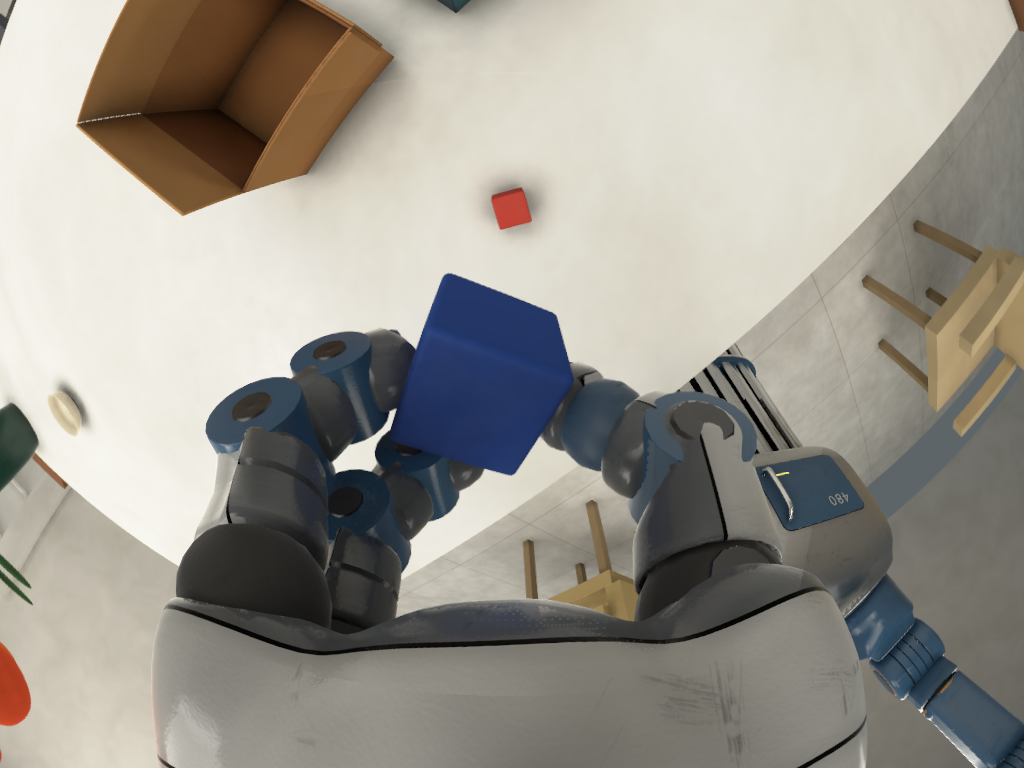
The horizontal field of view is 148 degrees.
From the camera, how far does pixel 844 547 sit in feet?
1.276

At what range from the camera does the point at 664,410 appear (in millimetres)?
84

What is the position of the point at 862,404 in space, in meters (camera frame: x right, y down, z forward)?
(2.029, 0.119, 1.669)

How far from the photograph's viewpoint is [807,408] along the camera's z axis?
5.422 feet

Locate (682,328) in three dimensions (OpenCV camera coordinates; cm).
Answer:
(23.9, -7.8, 51.8)

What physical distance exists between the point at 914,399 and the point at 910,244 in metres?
1.252

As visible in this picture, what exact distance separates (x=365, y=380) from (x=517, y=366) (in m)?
0.035

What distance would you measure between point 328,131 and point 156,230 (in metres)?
0.328

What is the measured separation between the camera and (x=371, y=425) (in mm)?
93

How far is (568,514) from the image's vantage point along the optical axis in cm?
198.5

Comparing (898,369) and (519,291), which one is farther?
(898,369)

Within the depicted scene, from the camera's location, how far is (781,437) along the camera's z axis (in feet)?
2.088

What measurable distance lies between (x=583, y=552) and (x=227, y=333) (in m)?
2.220

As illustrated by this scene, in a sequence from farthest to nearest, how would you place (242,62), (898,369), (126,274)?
1. (898,369)
2. (126,274)
3. (242,62)

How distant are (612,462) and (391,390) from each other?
5.4cm

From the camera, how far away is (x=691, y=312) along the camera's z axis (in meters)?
0.504

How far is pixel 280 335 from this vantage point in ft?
1.638

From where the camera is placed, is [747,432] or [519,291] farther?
[519,291]

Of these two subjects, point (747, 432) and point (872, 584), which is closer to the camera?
point (747, 432)

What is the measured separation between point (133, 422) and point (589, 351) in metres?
0.941

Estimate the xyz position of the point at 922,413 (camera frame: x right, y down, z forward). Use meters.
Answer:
(2.987, 0.215, 1.777)

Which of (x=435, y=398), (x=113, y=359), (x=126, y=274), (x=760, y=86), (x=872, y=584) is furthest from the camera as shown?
(x=113, y=359)

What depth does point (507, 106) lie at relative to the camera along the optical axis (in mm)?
355
